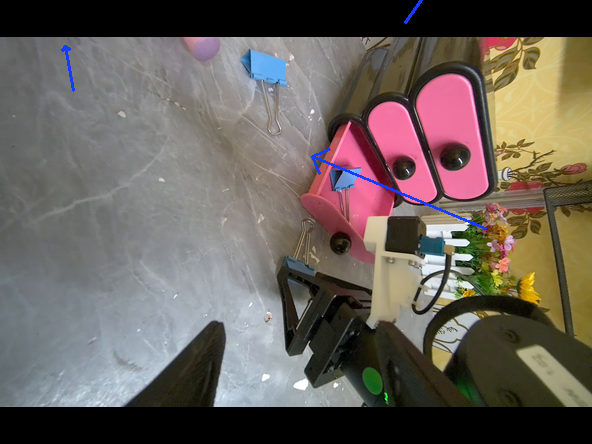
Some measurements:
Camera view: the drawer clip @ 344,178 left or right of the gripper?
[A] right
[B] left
A
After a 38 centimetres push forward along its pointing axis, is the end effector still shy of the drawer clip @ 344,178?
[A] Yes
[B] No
B
